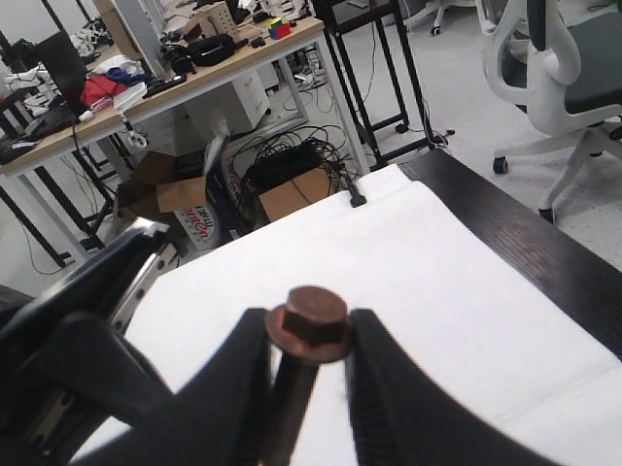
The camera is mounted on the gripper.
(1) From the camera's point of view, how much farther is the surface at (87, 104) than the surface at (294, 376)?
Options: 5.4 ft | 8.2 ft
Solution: 5.4 ft
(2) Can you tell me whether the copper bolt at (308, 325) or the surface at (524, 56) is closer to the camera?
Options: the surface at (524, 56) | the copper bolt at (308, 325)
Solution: the copper bolt at (308, 325)
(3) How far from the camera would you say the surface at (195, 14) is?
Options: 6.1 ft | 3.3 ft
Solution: 6.1 ft
